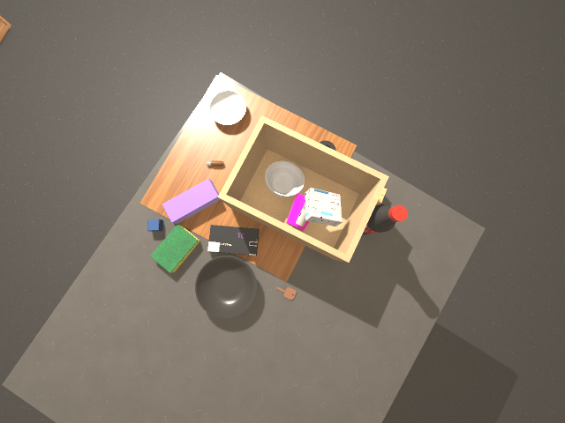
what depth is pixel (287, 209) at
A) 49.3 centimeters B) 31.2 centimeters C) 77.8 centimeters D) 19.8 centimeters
C
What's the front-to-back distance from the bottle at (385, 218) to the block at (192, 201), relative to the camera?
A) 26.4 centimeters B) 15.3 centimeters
B
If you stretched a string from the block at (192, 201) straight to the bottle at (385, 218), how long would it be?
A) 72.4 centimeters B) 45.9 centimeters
B
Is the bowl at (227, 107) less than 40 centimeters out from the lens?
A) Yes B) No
B
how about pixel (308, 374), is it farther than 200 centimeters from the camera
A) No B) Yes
A
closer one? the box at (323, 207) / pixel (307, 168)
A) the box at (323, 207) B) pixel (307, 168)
A
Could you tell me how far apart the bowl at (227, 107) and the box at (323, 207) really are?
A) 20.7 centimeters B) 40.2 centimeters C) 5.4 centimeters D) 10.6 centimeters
B
